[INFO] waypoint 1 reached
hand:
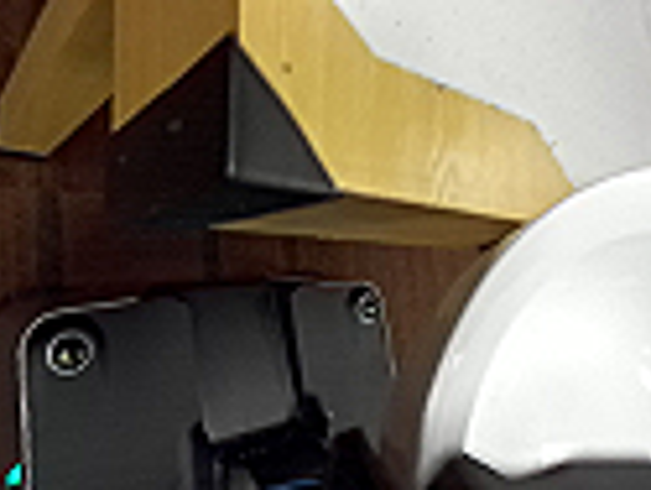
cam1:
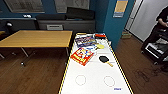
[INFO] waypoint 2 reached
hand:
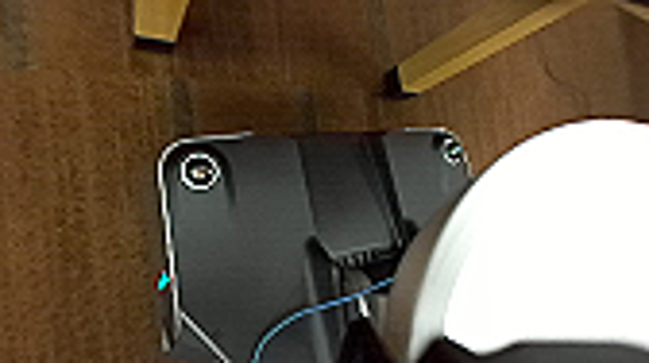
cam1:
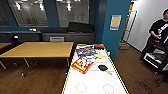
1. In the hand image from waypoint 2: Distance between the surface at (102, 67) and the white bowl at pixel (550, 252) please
85.9 cm
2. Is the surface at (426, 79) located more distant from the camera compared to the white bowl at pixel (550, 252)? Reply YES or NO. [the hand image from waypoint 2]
YES
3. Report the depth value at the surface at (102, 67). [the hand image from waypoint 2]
73.5 cm
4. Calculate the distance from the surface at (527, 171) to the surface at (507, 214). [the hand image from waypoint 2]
1.7 cm
